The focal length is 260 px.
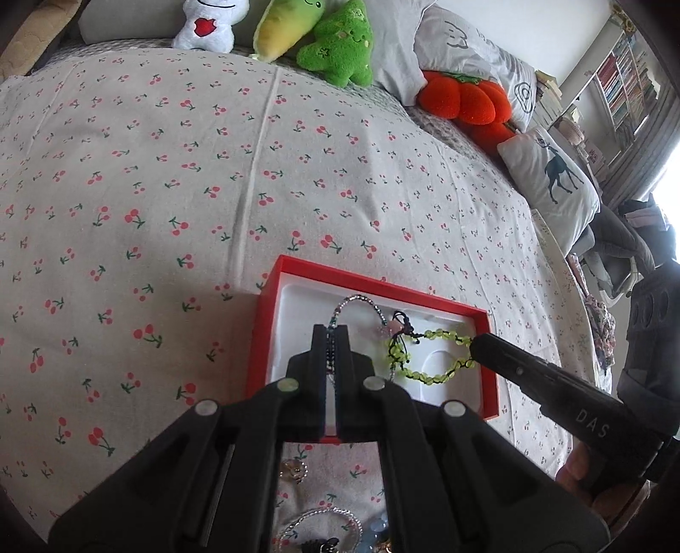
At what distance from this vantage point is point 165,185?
0.565 feet

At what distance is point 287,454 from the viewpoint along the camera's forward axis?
0.131m

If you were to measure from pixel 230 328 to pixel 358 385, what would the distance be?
105 mm

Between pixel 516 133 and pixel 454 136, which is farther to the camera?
pixel 516 133

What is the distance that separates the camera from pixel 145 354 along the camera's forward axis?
11.8 centimetres

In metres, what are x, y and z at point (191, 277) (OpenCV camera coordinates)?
(-0.090, 0.006, 0.155)

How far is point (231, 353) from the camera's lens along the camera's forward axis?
0.148 meters

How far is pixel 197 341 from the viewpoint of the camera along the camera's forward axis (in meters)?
0.139

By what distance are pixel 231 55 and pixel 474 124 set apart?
2.192ft

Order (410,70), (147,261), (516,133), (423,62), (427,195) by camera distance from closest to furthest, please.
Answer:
1. (147,261)
2. (427,195)
3. (410,70)
4. (423,62)
5. (516,133)

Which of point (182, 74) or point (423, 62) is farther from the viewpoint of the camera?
point (423, 62)

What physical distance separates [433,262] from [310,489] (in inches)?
9.73

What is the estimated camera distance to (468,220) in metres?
0.362

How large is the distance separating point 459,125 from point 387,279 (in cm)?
72.3

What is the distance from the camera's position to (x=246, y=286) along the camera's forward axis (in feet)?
0.565

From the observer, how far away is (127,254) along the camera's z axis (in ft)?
0.452

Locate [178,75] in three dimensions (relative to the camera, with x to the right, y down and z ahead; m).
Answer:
(-0.171, -0.219, 0.200)

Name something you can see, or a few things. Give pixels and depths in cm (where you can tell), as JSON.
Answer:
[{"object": "cherry-print sheet", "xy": [169, 191], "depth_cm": 17.2}, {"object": "green bead bracelet", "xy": [429, 376]}, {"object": "box", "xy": [272, 323], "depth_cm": 11.6}, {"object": "silver-blue bead bracelet", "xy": [359, 297]}]
